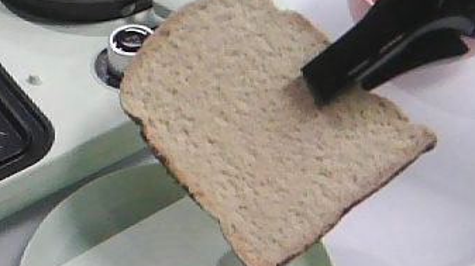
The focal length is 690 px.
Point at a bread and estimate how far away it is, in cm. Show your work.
Location: (216, 93)
Opposite edges: (178, 11), (347, 210)
Size in pixels = √((347 - 178)² + (210 - 11)²) = 261 px
Real size ≈ 13.6 cm
Depth = focal length · real size / size in pixels = 690 · 13.6 / 261 = 36.0 cm
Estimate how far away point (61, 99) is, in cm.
43.3
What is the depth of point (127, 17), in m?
0.481
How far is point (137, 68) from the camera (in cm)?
36.1
